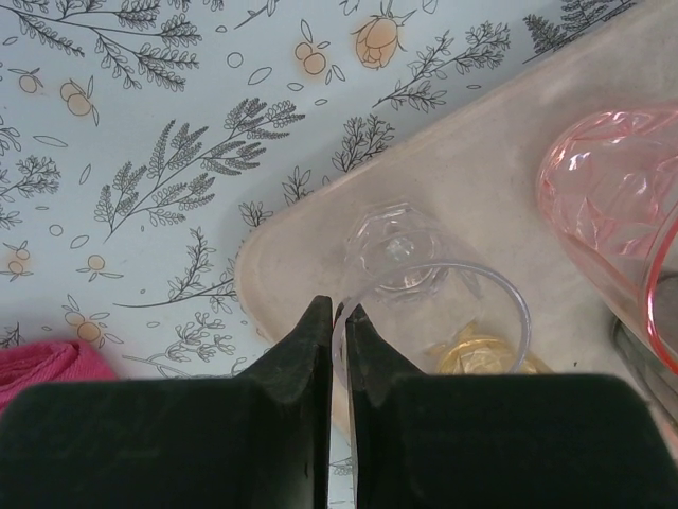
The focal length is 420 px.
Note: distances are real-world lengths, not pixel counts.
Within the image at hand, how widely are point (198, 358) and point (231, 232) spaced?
0.077m

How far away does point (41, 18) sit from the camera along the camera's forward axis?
0.524 ft

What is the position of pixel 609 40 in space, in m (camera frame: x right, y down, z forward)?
(0.108, -0.084, 0.162)

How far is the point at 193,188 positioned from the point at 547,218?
16.3 centimetres

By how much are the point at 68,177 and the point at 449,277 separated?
0.182 m

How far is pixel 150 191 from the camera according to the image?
188mm

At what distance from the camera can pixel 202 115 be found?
0.174 m

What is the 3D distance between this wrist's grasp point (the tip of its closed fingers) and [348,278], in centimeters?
5.3

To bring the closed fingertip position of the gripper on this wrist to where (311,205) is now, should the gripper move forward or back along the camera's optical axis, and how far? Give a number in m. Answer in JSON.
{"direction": "forward", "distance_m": 0.034}

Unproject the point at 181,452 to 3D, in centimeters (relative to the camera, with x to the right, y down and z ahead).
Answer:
(-1.1, 1.4, 3.0)

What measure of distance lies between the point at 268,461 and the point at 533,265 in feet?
0.617

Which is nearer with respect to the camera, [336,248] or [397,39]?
[397,39]

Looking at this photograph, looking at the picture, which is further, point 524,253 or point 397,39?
point 524,253

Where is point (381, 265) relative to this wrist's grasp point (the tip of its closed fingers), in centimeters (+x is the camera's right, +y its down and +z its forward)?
(2.1, -1.4, 4.8)

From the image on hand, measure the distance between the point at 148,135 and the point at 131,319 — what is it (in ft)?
0.317

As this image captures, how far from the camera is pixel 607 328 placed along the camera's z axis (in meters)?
0.215

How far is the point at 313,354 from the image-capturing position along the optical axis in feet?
0.301

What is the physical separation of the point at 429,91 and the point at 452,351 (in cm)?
12.9

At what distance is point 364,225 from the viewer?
0.623 ft

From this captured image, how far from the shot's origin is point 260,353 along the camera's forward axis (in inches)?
8.84

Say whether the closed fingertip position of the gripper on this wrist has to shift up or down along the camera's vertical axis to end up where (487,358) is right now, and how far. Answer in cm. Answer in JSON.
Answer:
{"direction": "down", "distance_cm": 3.3}

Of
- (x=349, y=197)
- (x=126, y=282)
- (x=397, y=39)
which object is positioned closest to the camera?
(x=397, y=39)

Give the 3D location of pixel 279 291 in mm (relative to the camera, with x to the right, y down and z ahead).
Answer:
(-27, 18, 204)

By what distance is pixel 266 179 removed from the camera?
186 mm

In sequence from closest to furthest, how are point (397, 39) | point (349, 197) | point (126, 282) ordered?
point (397, 39), point (349, 197), point (126, 282)

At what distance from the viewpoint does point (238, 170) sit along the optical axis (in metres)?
0.184
